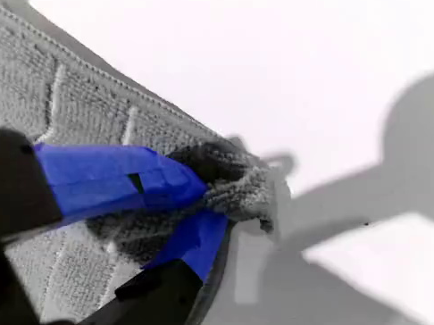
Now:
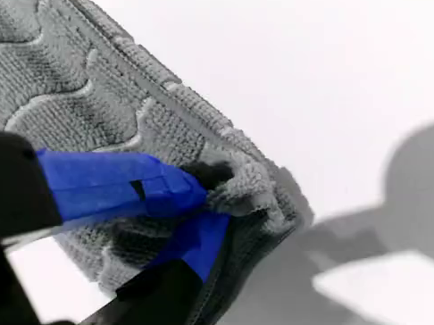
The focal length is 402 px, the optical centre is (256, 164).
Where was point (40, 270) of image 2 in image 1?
out of view
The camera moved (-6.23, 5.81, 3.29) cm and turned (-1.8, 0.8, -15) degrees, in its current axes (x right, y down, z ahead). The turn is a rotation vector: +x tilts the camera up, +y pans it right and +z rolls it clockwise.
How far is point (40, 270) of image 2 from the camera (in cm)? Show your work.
Same point in image 1: out of view, so can't triangulate
Estimated depth ≈ 20.7 cm
